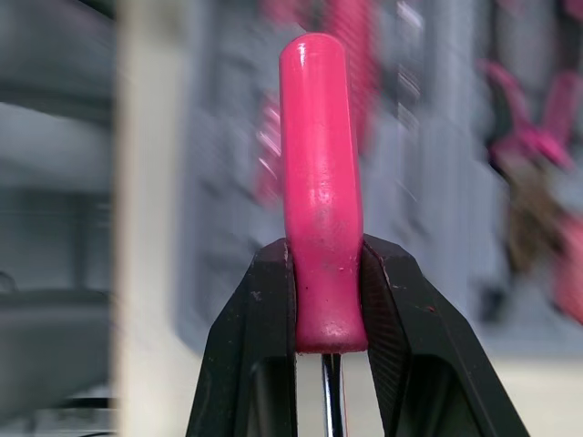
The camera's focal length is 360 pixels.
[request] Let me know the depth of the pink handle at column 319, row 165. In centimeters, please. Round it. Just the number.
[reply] 9
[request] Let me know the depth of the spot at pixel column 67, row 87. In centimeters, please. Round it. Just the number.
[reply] 28
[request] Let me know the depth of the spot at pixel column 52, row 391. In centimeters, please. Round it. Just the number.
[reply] 26
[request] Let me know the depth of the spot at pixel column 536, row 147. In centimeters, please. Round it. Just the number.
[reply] 16
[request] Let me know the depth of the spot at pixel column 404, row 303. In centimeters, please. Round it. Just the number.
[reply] 6
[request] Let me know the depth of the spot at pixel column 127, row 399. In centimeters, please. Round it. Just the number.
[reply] 16
